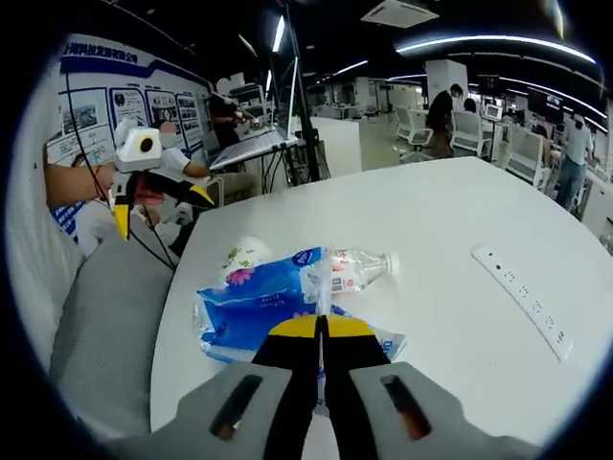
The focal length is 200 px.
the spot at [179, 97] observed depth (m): 2.492
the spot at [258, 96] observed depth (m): 4.139
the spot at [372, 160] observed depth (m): 3.101
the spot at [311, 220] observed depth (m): 0.454
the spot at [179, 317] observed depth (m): 0.260
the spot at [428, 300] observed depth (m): 0.238
